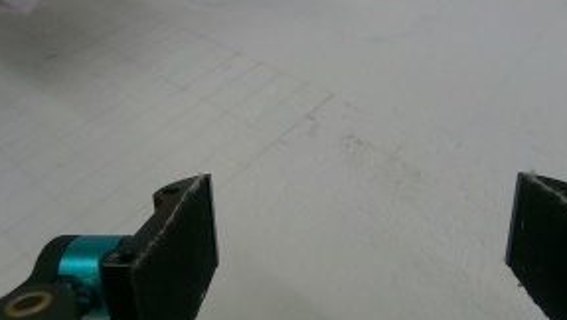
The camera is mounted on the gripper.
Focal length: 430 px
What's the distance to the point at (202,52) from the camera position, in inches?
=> Approximately 12 inches
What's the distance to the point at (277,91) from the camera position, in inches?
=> Approximately 10 inches
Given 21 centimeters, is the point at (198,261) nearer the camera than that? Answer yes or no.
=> Yes
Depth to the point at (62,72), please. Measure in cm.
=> Approximately 29 centimeters
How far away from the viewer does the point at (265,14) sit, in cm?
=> Approximately 33 centimeters
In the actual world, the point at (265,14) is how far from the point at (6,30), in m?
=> Approximately 0.20 meters
